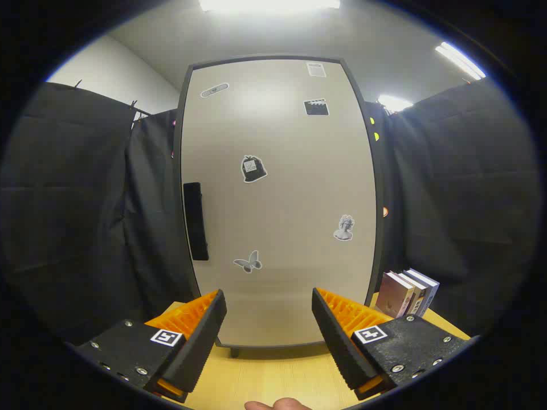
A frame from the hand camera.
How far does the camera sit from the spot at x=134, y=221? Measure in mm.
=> The estimated depth of the spot at x=134, y=221 from the camera is 769 mm.
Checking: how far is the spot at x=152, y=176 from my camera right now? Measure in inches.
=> The spot at x=152, y=176 appears at a camera distance of 33.9 in.
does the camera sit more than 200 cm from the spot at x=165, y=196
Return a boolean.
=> false
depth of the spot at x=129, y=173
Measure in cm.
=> The spot at x=129, y=173 is at a depth of 81.8 cm.
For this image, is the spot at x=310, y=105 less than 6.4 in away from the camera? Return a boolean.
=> false
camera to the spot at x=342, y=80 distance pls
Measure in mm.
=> The estimated depth of the spot at x=342, y=80 from the camera is 246 mm.
